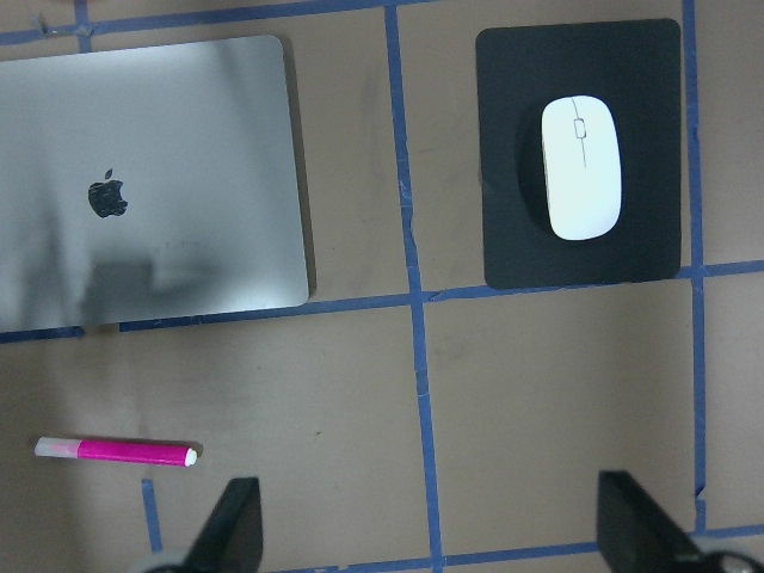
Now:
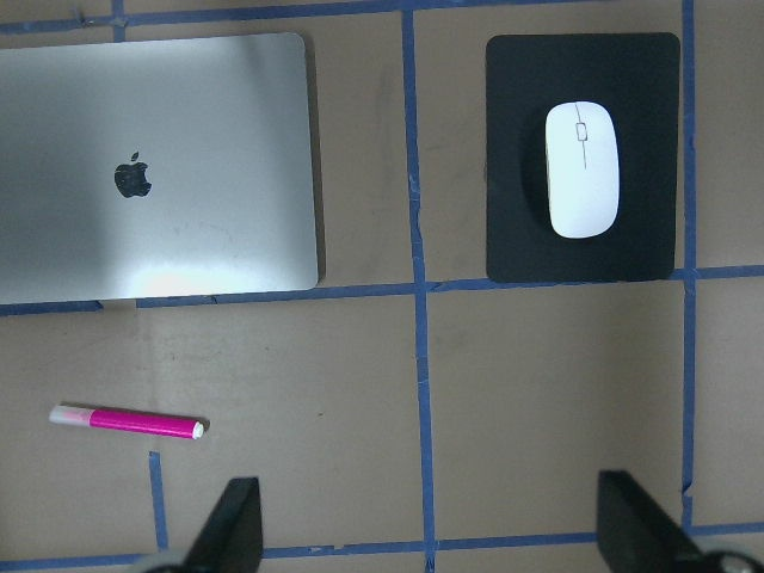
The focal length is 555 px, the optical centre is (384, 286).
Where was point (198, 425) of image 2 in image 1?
[191, 452]
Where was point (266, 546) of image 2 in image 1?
[268, 565]
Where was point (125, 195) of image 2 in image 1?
[101, 215]
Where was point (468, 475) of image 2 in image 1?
[474, 489]
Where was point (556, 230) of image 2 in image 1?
[557, 233]
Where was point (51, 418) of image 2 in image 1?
[37, 451]
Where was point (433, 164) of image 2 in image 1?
[425, 168]
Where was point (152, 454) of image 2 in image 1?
[145, 482]
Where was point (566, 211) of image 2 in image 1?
[566, 213]
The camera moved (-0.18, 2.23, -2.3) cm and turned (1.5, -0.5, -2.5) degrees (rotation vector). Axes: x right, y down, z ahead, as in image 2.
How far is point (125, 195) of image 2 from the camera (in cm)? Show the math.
Same point in image 1: (101, 215)
Lens distortion: small
Without the rotation = (101, 215) rotated by (-1.5, 0.5, 2.5) degrees = (111, 218)
Parallax in y = 218 − 195 = 23 px
Pixels from centre = 218 − 286 = -68 px
Depth = (focal length × move down − pixels from centre × move ahead) / parallax = (555 × 2.23 − (-68) × (-2.3)) / 23 = (1237.65 − 156.4) / 23 = 1081.25 / 23 = 47.0 cm
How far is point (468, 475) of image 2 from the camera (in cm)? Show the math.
Same point in image 1: (474, 489)
Lens distortion: small
Without the rotation = (474, 489) rotated by (-1.5, 0.5, 2.5) degrees = (471, 510)
Parallax in y = 510 − 475 = 35 px
Pixels from centre = 510 − 286 = 224 px
Depth = (focal length × move down − pixels from centre × move ahead) / parallax = (555 × 2.23 − 224 × (-2.3)) / 35 = (1237.65 − (-515.2)) / 35 = 1752.85 / 35 = 50.1 cm
